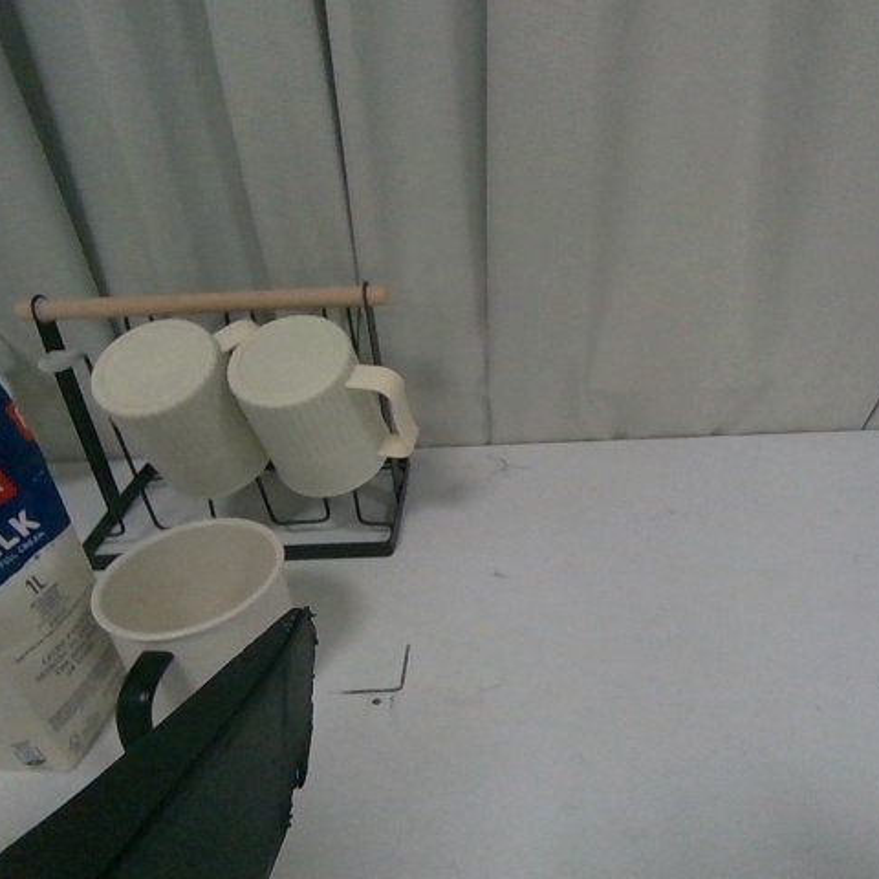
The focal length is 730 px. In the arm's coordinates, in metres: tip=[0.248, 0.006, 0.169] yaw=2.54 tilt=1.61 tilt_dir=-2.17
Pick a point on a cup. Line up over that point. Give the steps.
Cup: pixel (196, 590)
Spot straight below the gripper: below the picture
Error right in the picture ~ -0.210 m
Error up in the picture ~ 0.261 m
Picture right, in the arm's axes = (cos(yaw), sin(yaw)) = (cos(2.54), sin(2.54)) = (-0.824, 0.566)
Picture up, in the arm's axes = (-sin(yaw), cos(yaw)) = (-0.566, -0.824)
Move = error right * picture right + error up * picture up = -0.210 * (-0.824, 0.566) + 0.261 * (-0.566, -0.824) = (0.025, -0.334) m
Target = tip + move = (0.248, 0.006) + (0.025, -0.334) = (0.273, -0.328) m
Length of the move = sqrt(0.025**2 + (-0.334)**2) = 0.335 m
Lined up before the move (within 0.02 m)? 0.335 >= 0.02, so no
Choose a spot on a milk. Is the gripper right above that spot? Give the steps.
Milk: pixel (10, 586)
Spot straight below the gripper: below the picture
Error right in the picture ~ -0.252 m
Error up in the picture ~ 0.187 m
Picture right, in the arm's axes = (cos(yaw), sin(yaw)) = (cos(2.54), sin(2.54)) = (-0.824, 0.566)
Picture up, in the arm's axes = (-sin(yaw), cos(yaw)) = (-0.566, -0.824)
Move = error right * picture right + error up * picture up = -0.252 * (-0.824, 0.566) + 0.187 * (-0.566, -0.824) = (0.102, -0.297) m
Target = tip + move = (0.248, 0.006) + (0.102, -0.297) = (0.350, -0.291) m
Length of the move = sqrt(0.102**2 + (-0.297)**2) = 0.314 m
Lined up (within 0.02 m)? 0.314 >= 0.02, so no
